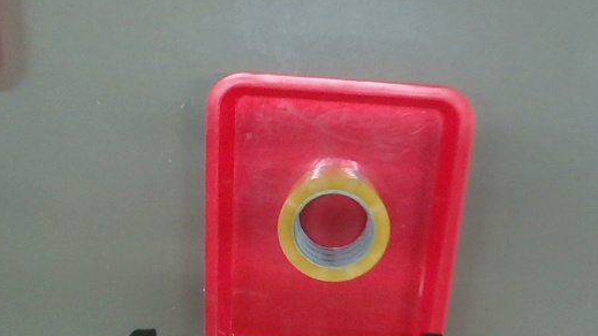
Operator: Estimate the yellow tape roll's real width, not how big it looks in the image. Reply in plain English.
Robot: Somewhere near 11.2 centimeters.
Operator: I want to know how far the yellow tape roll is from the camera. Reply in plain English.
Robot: The yellow tape roll sits about 46.2 centimeters away.
